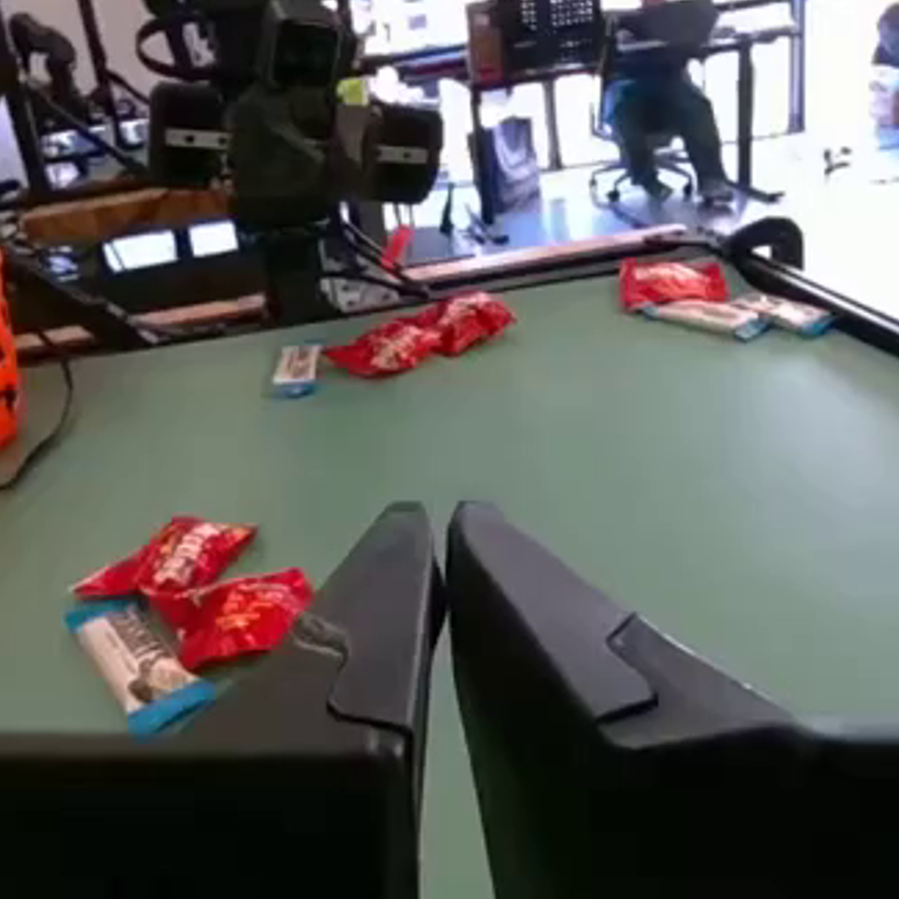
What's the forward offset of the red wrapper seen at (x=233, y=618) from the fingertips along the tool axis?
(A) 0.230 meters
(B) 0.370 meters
A
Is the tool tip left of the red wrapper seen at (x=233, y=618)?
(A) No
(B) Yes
A
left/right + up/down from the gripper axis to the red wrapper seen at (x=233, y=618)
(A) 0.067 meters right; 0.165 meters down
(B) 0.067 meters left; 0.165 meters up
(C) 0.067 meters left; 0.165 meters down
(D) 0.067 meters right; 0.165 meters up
C
